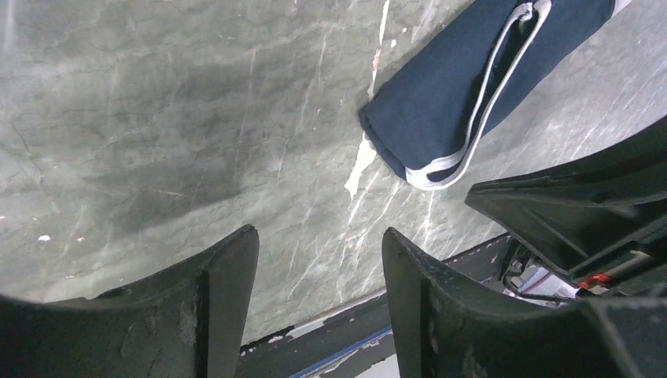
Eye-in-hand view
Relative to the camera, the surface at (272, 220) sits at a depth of 7.4 inches.
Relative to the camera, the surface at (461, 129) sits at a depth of 8.6 inches.
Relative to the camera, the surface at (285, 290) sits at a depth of 8.9 inches.
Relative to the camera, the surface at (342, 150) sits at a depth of 7.5 inches.
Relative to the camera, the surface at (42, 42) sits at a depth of 4.0 inches.
